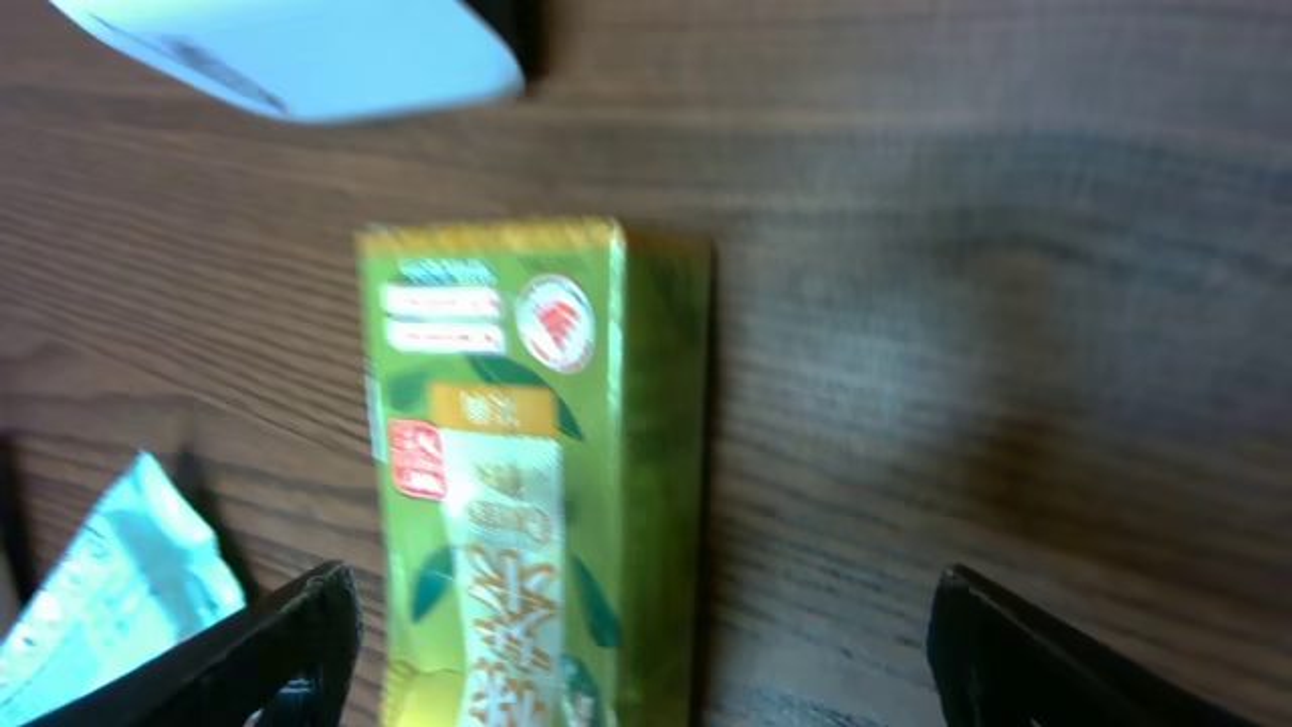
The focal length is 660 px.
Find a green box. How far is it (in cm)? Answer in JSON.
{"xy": [535, 320], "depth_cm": 10.4}
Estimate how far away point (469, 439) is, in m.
0.11
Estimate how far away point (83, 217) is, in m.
0.23
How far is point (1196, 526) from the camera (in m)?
0.10
